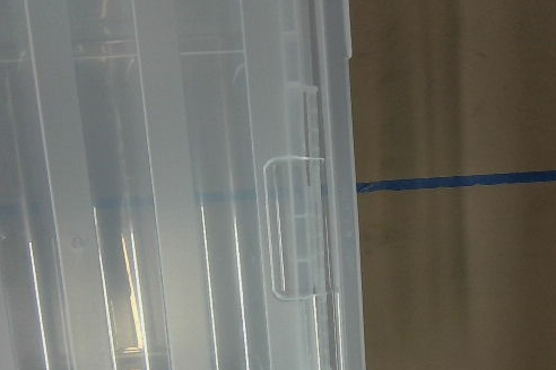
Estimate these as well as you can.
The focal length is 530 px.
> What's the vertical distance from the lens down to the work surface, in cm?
It's 49.9 centimeters up.
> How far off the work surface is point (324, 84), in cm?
Its height is 17.1 centimeters.
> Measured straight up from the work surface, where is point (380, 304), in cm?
It's 0.0 centimeters up.
